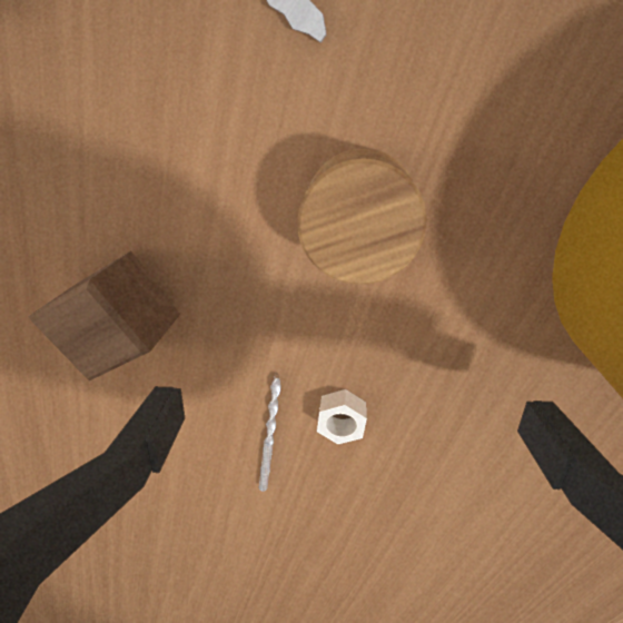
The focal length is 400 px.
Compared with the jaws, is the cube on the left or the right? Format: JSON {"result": "left"}
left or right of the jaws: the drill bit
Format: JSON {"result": "left"}
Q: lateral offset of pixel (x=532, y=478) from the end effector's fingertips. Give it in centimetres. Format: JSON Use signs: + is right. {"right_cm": 7.3}
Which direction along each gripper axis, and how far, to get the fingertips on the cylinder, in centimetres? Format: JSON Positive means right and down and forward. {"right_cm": 0.0, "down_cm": -5.3, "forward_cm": 0.3}
